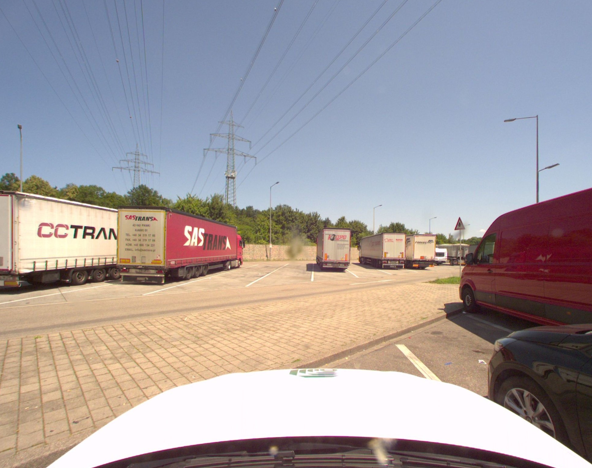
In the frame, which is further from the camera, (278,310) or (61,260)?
(61,260)

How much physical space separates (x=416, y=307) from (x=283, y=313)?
12.4 ft

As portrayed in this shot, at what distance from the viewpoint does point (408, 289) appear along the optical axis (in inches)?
468

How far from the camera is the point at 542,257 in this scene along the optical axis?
500cm

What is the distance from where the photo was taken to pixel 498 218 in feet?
21.8

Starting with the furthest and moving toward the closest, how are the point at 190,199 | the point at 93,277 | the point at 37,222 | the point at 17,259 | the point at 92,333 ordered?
the point at 190,199
the point at 93,277
the point at 37,222
the point at 17,259
the point at 92,333

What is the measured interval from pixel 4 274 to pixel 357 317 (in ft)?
45.6

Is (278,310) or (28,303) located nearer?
(278,310)

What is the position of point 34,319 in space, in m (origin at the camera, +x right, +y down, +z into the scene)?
(-6.54, 2.14, 7.56)

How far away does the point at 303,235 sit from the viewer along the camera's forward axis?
2289 inches

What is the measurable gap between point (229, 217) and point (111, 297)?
3516cm

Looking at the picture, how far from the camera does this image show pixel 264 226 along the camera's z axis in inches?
2057

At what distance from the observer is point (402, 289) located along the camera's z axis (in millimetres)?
11948

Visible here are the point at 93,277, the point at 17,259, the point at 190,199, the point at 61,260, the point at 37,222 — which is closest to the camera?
the point at 17,259

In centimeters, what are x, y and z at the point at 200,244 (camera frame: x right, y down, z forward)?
(-632, 71, 1982)

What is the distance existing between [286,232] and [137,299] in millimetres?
44480

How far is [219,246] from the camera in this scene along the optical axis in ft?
76.6

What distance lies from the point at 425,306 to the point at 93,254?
1633cm

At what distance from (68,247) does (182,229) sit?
5.19m

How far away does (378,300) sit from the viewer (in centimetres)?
917

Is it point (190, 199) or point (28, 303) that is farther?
point (190, 199)

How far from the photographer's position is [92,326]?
19.5 ft

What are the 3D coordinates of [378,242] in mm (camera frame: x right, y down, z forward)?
(9609, 1012, 33875)
